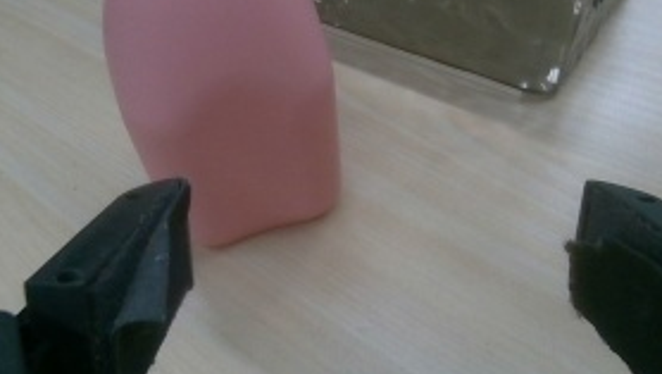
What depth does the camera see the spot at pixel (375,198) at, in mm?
213 millimetres
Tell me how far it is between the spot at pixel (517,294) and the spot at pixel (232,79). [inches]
4.7 inches
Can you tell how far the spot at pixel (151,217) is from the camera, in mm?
82 millimetres
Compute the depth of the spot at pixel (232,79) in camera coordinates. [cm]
14.6 centimetres
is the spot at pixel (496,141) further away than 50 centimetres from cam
no
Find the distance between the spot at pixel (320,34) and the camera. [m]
0.160 metres
